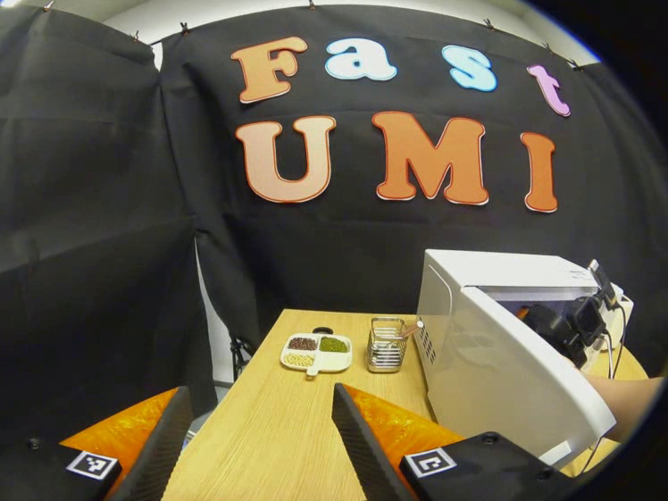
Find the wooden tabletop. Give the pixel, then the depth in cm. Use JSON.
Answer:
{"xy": [266, 453], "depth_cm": 31.0}

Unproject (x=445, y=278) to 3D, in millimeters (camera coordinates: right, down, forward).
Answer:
(207, 52, 497)

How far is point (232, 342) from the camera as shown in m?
1.131

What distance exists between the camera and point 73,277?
0.451m

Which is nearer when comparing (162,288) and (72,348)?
(72,348)

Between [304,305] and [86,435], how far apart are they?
0.951m

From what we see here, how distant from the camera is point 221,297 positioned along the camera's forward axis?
103.6 cm

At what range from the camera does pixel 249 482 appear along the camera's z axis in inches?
9.68

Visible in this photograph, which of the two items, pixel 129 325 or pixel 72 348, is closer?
pixel 72 348

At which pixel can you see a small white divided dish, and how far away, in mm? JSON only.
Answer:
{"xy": [316, 351], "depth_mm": 619}

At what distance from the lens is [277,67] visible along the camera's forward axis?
2.572 feet

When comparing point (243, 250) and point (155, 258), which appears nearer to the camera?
point (155, 258)

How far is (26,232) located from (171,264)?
1.661ft

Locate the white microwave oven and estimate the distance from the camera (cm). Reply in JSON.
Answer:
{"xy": [489, 279], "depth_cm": 43.7}

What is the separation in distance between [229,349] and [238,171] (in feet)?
2.828

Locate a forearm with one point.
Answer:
(632, 395)

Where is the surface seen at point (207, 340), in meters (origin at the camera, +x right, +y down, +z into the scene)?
(-0.492, 0.413, 1.004)

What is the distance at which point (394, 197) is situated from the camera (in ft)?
2.736

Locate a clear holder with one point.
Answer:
(387,344)

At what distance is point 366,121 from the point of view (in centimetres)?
79.2

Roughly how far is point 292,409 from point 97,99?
1.043 metres

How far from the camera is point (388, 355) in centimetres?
56.9
